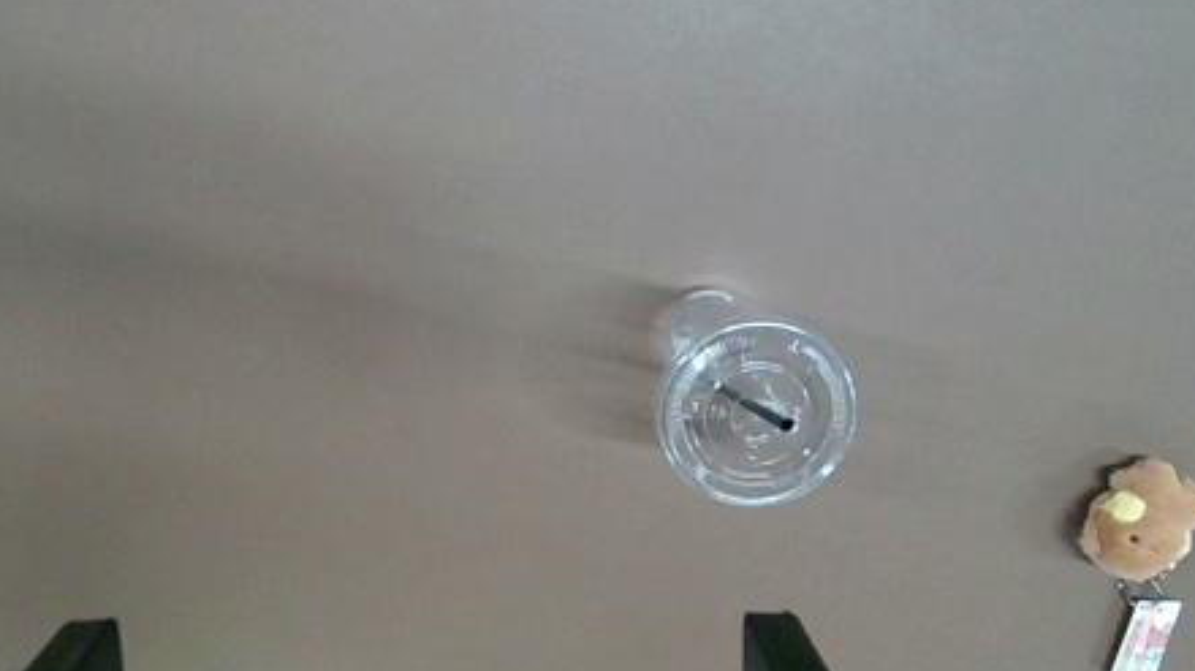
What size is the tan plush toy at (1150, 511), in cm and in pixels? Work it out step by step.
Real size ≈ 7.3 cm
Edge pixels: (1111, 571), (1175, 474)
Size in the image = sqrt((1175 - 1111)^2 + (571 - 474)^2) = 116 px
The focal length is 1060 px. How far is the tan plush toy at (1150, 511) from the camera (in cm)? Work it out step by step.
Depth = focal length * real size / size in the image = 1060 * 7.3 / 116 = 66.7 cm
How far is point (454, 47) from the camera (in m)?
0.625
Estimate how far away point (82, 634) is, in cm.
14.1
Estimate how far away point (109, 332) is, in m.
0.666
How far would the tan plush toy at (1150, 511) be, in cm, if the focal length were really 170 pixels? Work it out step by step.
Depth = focal length * real size / size in the image = 170 * 7.3 / 116 = 10.7 cm
